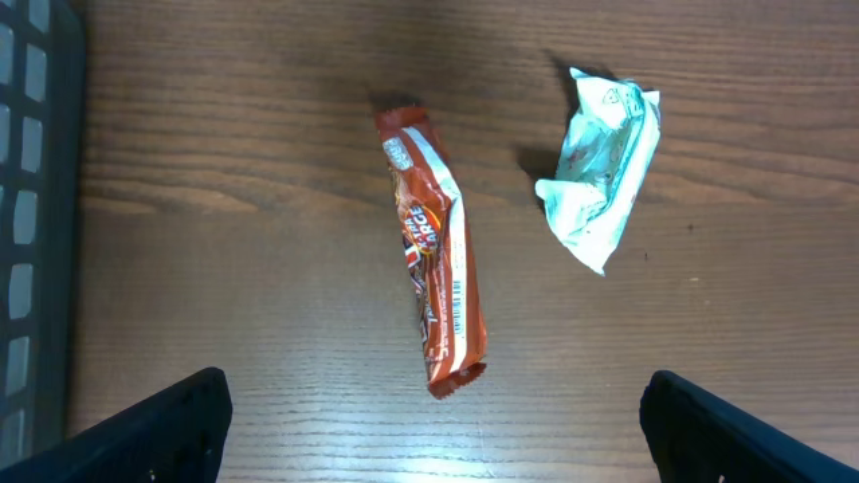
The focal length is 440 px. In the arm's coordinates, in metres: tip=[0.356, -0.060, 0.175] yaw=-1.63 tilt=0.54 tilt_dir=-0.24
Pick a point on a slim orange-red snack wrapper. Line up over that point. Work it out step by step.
Slim orange-red snack wrapper: pixel (431, 209)
Going straight down, the gripper lands at: (401, 315)
Offset right in the picture ~ 0.015 m
Offset up in the picture ~ 0.065 m
Picture right, in the arm's axes = (cos(yaw), sin(yaw)) = (cos(-1.63), sin(-1.63)) = (-0.059, -0.998)
Picture up, in the arm's axes = (-sin(yaw), cos(yaw)) = (0.998, -0.059)
Move = offset right * picture right + offset up * picture up = 0.015 * (-0.059, -0.998) + 0.065 * (0.998, -0.059) = (0.064, -0.019) m
Goal = tip + move = (0.356, -0.060) + (0.064, -0.019) = (0.420, -0.079) m
Length of the move = sqrt(0.064**2 + (-0.019)**2) = 0.067 m
Already lined up (within 0.02 m)? 0.067 >= 0.02, so no
